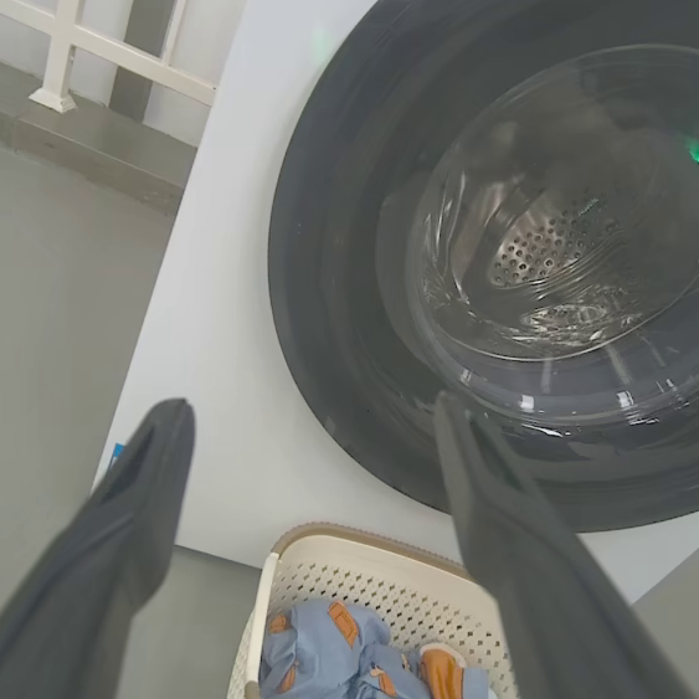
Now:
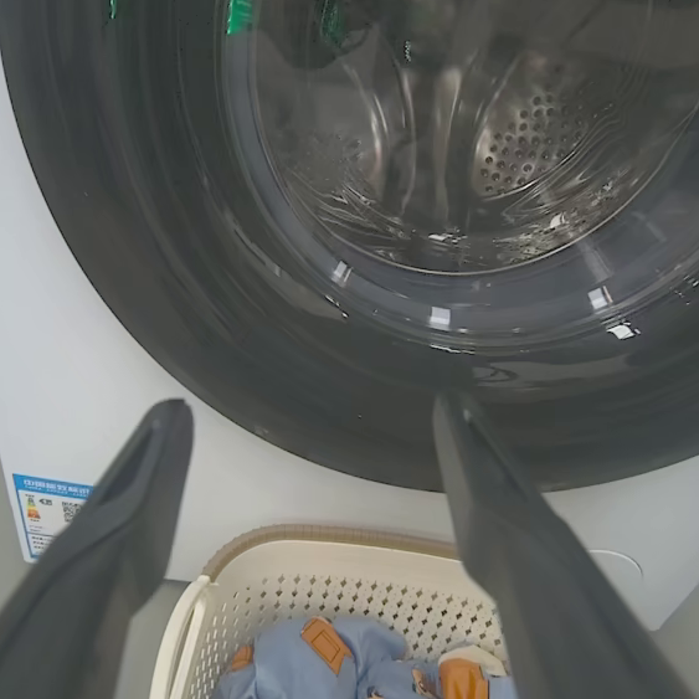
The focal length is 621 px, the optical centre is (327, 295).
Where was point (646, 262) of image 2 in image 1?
[657, 377]
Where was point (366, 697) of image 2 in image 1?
[370, 668]
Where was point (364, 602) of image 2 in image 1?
[368, 596]
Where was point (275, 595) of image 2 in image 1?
[302, 579]
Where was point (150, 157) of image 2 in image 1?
[357, 228]
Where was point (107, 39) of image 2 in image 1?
[368, 146]
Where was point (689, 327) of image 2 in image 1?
[676, 426]
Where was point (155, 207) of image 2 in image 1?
[345, 264]
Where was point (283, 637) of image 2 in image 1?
[315, 612]
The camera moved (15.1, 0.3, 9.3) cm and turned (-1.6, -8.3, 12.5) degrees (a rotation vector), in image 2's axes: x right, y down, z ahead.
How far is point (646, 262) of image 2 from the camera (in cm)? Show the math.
Match in image 1: (657, 377)
Lens distortion: small
Corrected for the turn = (657, 377) rotated by (1.6, 8.3, -12.5) degrees = (791, 276)
Shift in x = 791 - 646 = 145 px
Pixels from centre = 791 - 327 = 464 px
Depth = (focal length * move right - pixels from centre * move ahead) / shift = (621 * 15.1 - 464 * 9.3) / 145 = (9377.1 - 4315.2) / 145 = 5061.9 / 145 = 34.9 cm
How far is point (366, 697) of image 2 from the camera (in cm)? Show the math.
Match in image 1: (370, 668)
Lens distortion: small
Corrected for the turn = (370, 668) rotated by (1.6, 8.3, -12.5) degrees = (540, 628)
Shift in x = 540 - 366 = 174 px
Pixels from centre = 540 - 327 = 213 px
Depth = (focal length * move right - pixels from centre * move ahead) / shift = (621 * 15.1 - 213 * 9.3) / 174 = (9377.1 - 1980.9) / 174 = 7396.2 / 174 = 42.5 cm
